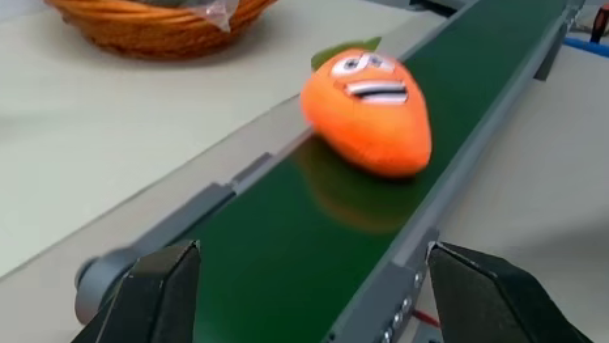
How much does the toy seen at (x=370, y=113) measure along its longest side? Answer: 0.078 metres
How much jaw opening does the toy seen at (x=370, y=113) require? Answer: 0.056 metres
